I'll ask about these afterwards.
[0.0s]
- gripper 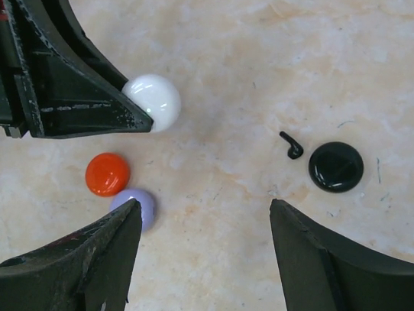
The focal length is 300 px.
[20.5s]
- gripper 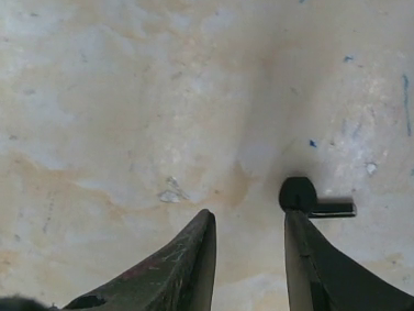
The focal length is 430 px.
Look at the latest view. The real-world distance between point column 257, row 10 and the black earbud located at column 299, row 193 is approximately 7 cm.
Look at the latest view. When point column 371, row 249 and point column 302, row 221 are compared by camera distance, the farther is point column 371, row 249.
